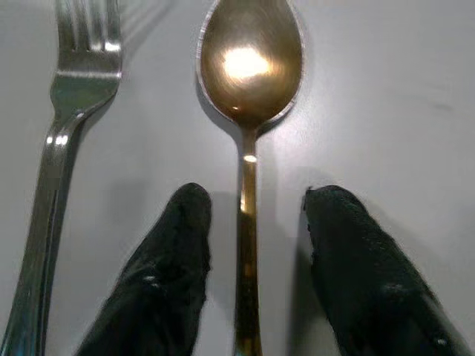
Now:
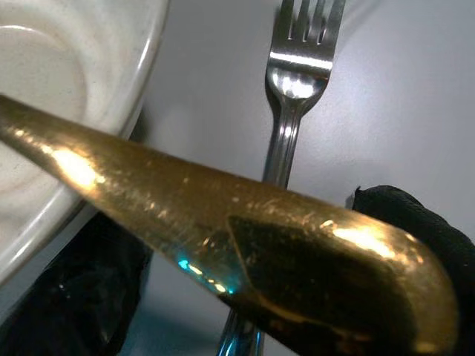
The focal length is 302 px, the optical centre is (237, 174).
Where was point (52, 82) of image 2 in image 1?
out of view
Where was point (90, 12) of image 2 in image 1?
out of view
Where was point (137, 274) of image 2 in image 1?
on the gripper
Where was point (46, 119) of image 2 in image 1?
out of view
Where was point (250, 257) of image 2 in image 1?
moved
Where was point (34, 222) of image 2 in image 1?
out of view
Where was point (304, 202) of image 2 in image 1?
moved
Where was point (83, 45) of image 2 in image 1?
out of view
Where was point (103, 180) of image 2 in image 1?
out of view
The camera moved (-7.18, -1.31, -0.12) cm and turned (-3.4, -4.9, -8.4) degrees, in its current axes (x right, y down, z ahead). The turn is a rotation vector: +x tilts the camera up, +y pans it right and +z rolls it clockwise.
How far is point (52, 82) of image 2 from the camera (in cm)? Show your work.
Match in image 1: out of view, so can't triangulate
Depth by eye: about 10.7 cm
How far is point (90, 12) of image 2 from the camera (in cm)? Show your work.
Match in image 1: out of view, so can't triangulate
Depth by eye: about 10.0 cm
